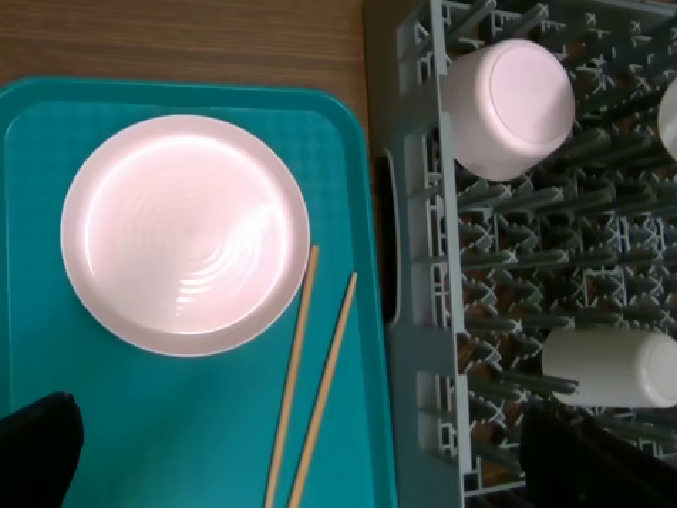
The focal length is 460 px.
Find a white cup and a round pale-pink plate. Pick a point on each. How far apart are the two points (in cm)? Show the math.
White cup: at (505, 91), depth ≈ 36.1 cm
Round pale-pink plate: at (185, 234), depth ≈ 36.9 cm
Difference in the image plane ≈ 27.6 cm
Depth difference = 36.9 − 36.1 = 0.8 cm
Distance = √(difference in the image plane² + depth difference²) = √(27.6² + 0.8²) = 27.6 cm
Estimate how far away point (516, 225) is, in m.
0.442
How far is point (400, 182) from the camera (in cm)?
38.6
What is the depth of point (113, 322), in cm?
33.8
